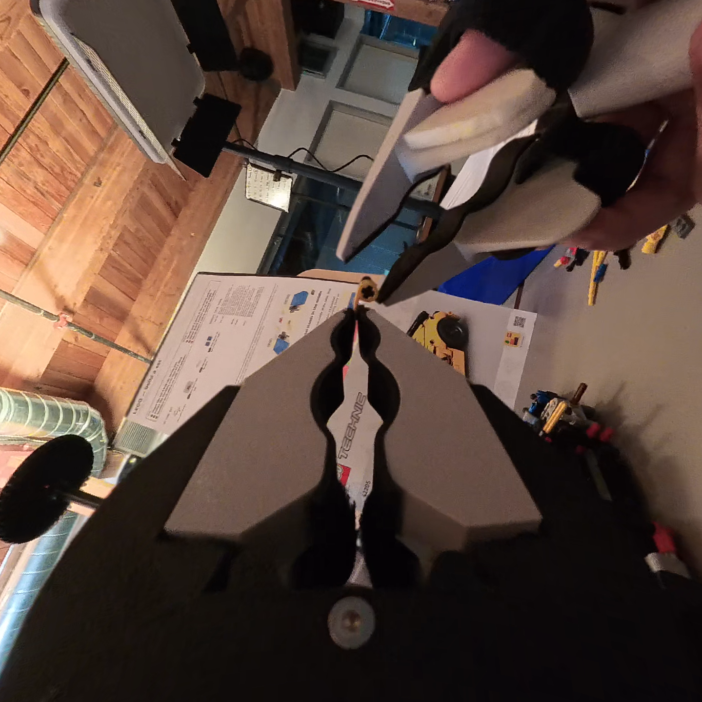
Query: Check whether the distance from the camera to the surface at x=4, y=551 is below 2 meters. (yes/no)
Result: no
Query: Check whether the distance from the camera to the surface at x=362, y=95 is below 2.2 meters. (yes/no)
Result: no
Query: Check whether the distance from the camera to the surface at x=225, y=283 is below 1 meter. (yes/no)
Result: yes
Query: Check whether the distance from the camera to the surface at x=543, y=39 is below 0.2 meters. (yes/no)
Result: yes
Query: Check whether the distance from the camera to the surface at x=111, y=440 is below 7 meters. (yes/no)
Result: yes
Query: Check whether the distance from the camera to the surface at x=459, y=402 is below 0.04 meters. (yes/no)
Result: no
